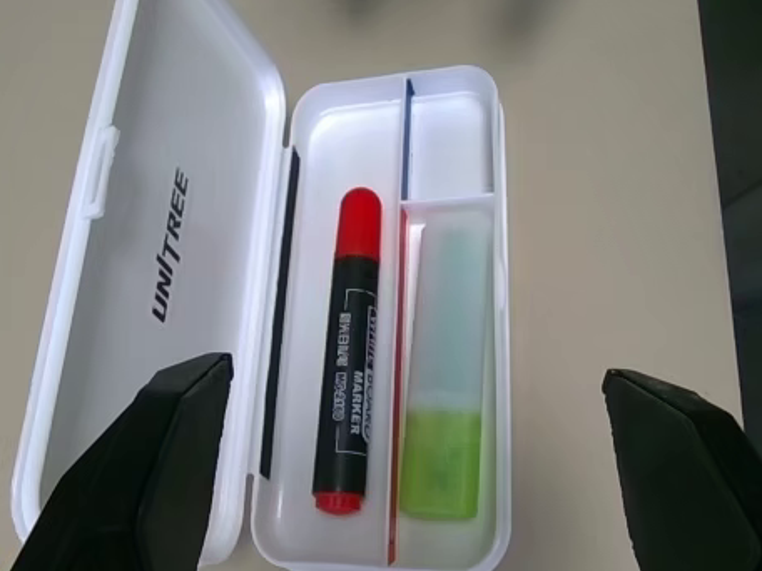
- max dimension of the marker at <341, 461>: 12 cm
